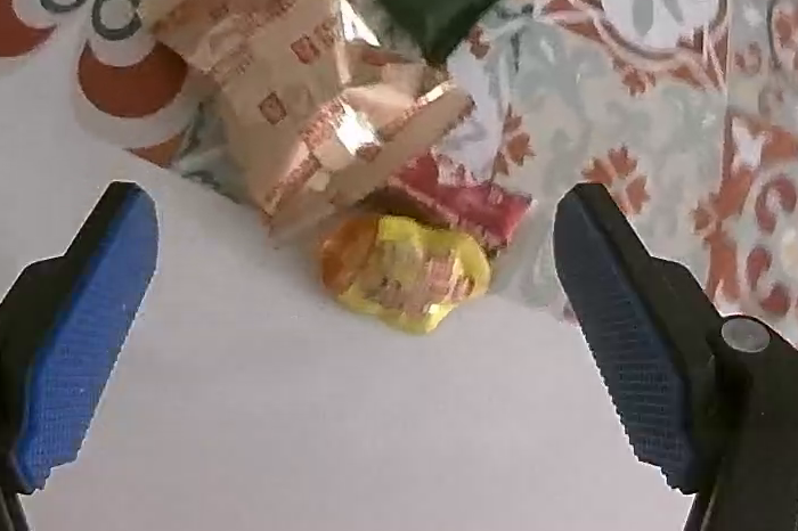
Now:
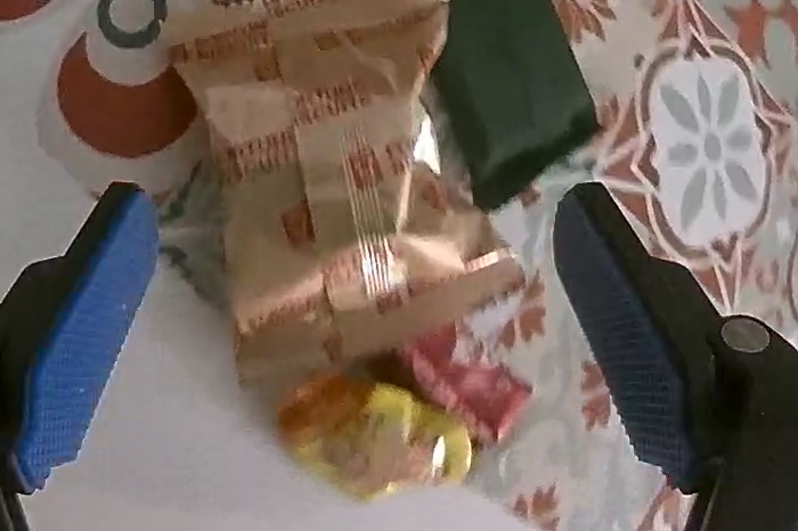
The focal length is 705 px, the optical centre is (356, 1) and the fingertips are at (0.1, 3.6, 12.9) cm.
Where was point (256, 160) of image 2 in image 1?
[227, 72]
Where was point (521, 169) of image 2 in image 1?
[459, 25]
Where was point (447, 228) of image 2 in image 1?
[389, 76]
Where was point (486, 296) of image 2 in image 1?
[448, 124]
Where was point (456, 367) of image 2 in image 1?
[445, 189]
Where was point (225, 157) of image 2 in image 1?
[210, 85]
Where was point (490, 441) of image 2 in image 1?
[502, 246]
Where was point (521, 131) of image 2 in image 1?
out of view
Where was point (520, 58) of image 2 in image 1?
out of view
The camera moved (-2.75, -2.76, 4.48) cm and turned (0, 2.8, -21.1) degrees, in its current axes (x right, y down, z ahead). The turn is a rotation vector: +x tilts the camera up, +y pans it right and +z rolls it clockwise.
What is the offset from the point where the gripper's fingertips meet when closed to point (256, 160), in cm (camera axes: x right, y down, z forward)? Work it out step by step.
In image 1: (227, 72)
Lens distortion: small
Corrected for the turn = (227, 72) rotated by (0, -2.8, 21.1) degrees = (175, 15)
Parallax in y = 15 - 160 = -145 px
Pixels from centre = 15 - 1 = 14 px
Depth = (focal length * move down - pixels from centre * move ahead) / parallax = (705 * (-2.76) - 14 * 4.48) / (-145) = (-1945.8 - 62.72) / (-145) = -2008.52 / (-145) = 13.9 cm
Right of the camera = (x - centre x) * depth / focal length = (256 - 356) * 13.9 / 705 = -2.0 cm
Down from the camera = (y - centre y) * depth / focal length = (160 - 1) * 13.9 / 705 = 3.1 cm
From the fingertips = (right, down, depth) - fingertips = (-2.0, 3.1, 13.9) - (0.1, 3.6, 12.9) = (-2.1, -0.5, 1.0) cm
Between the fingers? maybe
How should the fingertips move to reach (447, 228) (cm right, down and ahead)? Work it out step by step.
In image 1: (389, 76)
Lens distortion: small
Corrected for the turn = (389, 76) rotated by (0, -2.8, 21.1) degrees = (326, 77)
Parallax in y = 77 - 228 = -151 px
Pixels from centre = 77 - 1 = 76 px
Depth = (focal length * move down - pixels from centre * move ahead) / parallax = (705 * (-2.76) - 76 * 4.48) / (-151) = (-1945.8 - 340.48) / (-151) = -2286.28 / (-151) = 15.1 cm
Right of the camera: about 2.0 cm
Down from the camera: about 5.1 cm
From the fingertips = (right, down, depth) - fingertips = (2.0, 5.1, 15.1) - (0.1, 3.6, 12.9) = (1.9, 1.5, 2.2) cm
Between the fingers? no
